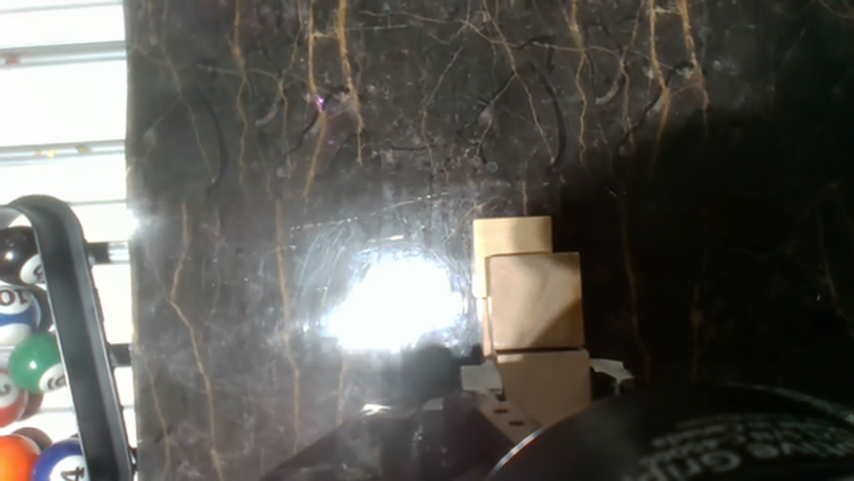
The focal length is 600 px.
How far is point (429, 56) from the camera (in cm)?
26.2
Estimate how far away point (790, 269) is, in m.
0.25
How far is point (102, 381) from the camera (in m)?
0.26
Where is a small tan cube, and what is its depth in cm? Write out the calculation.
Location: (535, 318)
Endpoints: (530, 254), (535, 348)
Size in the image = √((535 − 530)² + (348 − 254)²) = 94 px
Actual size ≈ 3.0 cm
Distance from the camera = focal length × actual size / size in the image = 600 × 3.0 / 94 = 19.1 cm
